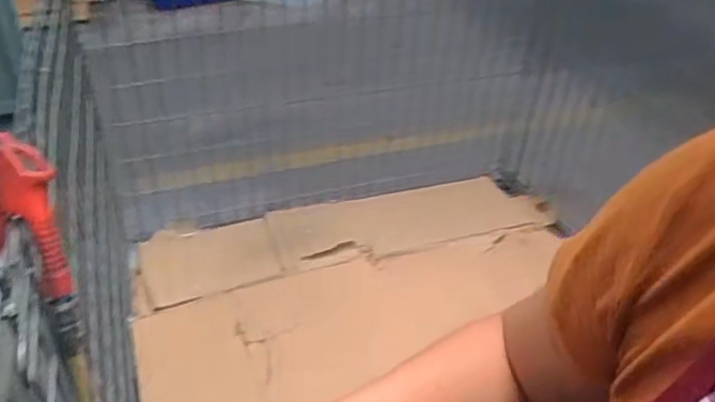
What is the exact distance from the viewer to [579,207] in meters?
1.649

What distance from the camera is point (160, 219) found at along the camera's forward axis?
1.590 m

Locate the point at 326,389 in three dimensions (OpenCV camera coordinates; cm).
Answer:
(-6.1, 35.7, 114.9)

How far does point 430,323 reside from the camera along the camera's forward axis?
4.468 ft

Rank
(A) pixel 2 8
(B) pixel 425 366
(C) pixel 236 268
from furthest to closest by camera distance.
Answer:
(C) pixel 236 268, (A) pixel 2 8, (B) pixel 425 366

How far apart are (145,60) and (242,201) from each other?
1.574 ft

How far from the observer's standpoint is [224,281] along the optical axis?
1.487 m

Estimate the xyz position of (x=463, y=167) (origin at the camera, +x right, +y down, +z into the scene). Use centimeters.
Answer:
(29.9, -9.7, 172.7)

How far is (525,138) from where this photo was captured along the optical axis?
1.782 meters

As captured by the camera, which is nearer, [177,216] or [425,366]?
[425,366]

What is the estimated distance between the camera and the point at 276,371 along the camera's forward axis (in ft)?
3.716

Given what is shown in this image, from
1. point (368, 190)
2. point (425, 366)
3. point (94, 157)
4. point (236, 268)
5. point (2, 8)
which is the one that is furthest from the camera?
point (368, 190)

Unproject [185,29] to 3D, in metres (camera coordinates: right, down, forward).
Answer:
(-0.716, -0.713, 2.425)

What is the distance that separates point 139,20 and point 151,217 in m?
1.051

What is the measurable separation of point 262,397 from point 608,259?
0.933 meters

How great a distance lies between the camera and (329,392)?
1154mm

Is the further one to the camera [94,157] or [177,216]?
[177,216]

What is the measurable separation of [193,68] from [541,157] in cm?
104.4

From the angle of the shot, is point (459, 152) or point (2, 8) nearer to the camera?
point (2, 8)

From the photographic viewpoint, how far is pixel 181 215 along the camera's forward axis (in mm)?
1566

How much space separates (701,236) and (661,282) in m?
0.025

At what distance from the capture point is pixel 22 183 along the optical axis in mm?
451

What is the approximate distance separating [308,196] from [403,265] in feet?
1.367
